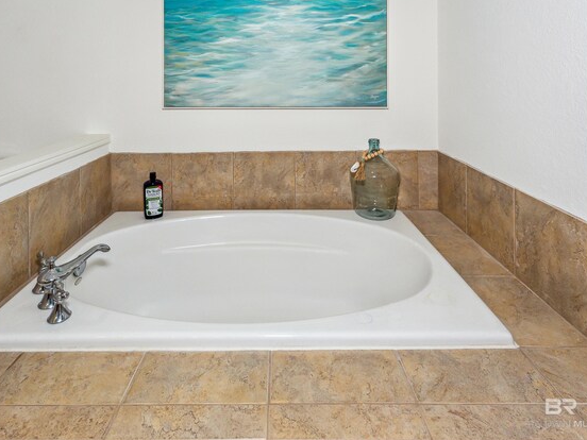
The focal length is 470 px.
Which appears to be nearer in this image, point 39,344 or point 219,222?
point 39,344

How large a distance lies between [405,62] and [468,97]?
1.51 ft

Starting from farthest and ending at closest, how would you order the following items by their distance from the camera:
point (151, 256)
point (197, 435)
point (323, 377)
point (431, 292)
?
point (151, 256)
point (431, 292)
point (323, 377)
point (197, 435)

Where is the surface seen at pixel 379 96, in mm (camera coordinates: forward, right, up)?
(2204, 396, 576)

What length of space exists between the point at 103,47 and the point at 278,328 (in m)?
1.69

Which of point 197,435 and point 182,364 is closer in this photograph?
point 197,435

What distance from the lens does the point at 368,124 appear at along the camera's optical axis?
221 cm

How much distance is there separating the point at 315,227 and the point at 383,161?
0.40m

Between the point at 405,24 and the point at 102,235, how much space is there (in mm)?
1627

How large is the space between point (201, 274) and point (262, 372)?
1.13 metres

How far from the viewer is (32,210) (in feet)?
4.78

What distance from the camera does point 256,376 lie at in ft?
3.04

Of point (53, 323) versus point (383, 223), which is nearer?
point (53, 323)

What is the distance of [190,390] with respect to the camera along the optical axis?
0.88 m

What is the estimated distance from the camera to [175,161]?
7.14ft

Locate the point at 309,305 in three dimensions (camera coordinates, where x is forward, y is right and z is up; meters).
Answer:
(1.98, 0.07, -0.36)

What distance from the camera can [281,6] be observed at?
2.14 metres

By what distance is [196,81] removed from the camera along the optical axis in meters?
2.14

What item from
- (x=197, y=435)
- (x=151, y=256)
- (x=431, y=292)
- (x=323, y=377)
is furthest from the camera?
(x=151, y=256)

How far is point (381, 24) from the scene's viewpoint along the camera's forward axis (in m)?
2.18

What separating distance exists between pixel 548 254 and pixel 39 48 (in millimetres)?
2168

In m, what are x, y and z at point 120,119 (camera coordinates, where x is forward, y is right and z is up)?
(2.15, -0.80, 0.46)

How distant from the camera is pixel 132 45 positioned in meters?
2.12
